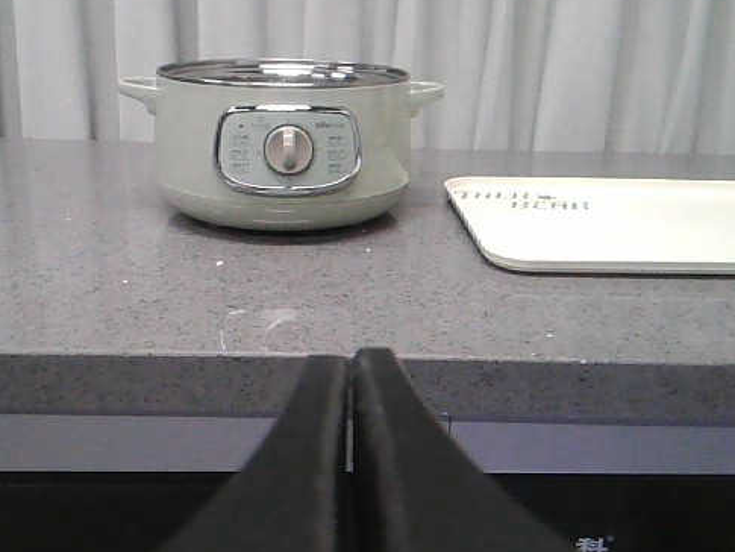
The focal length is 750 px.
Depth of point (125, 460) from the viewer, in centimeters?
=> About 48.1 cm.
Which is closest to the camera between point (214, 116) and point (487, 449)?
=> Point (487, 449).
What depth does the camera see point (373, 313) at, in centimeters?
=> About 51.4 cm.
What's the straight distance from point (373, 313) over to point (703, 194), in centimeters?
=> About 47.9 cm.
